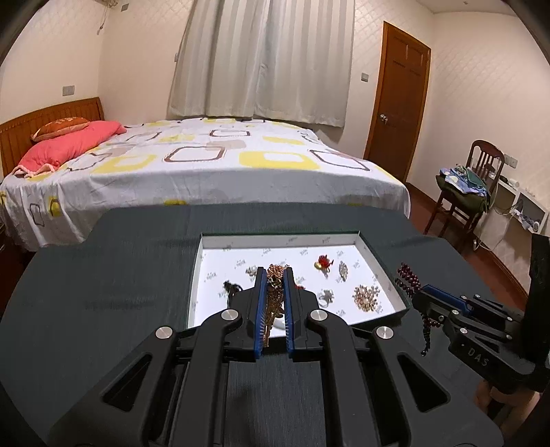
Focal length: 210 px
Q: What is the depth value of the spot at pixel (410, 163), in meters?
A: I'd say 2.333 meters.
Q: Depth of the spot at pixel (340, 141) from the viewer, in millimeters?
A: 2051 millimeters or so.
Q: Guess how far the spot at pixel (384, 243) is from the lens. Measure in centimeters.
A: 46.6 centimeters from the camera.
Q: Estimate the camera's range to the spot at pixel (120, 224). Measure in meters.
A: I'd say 0.441 meters.
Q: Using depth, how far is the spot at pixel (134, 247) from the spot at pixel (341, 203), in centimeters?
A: Straight line: 59.9 centimeters.
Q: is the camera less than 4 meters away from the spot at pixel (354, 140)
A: yep
